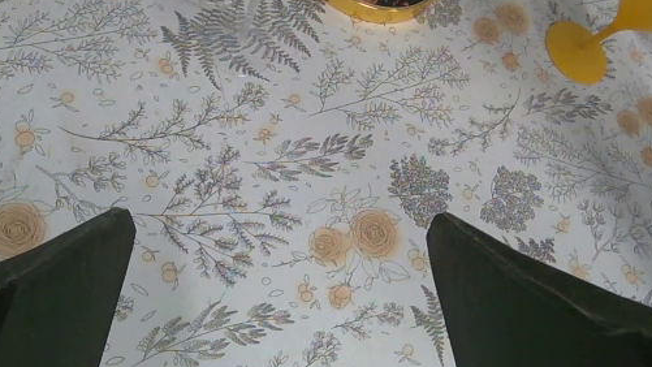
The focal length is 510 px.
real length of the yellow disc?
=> close to 7.4 centimetres
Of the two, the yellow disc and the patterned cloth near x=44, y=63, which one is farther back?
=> It would be the yellow disc.
